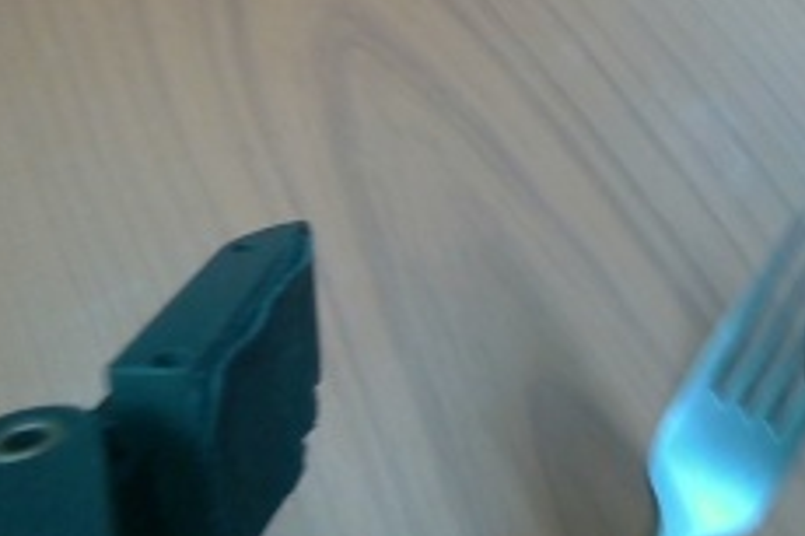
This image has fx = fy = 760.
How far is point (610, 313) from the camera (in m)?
0.162
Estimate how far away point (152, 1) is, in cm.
20.2
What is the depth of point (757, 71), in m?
0.178
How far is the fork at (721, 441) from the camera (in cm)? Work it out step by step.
Actual size ≈ 2.5 cm
Opposite edges: (666, 412), (783, 474)
Size in the image = √((783 - 666)² + (474 - 412)²) = 132 px
Distance from the camera = focal length × actual size / size in the image = 760 × 2.5 / 132 = 14.4 cm
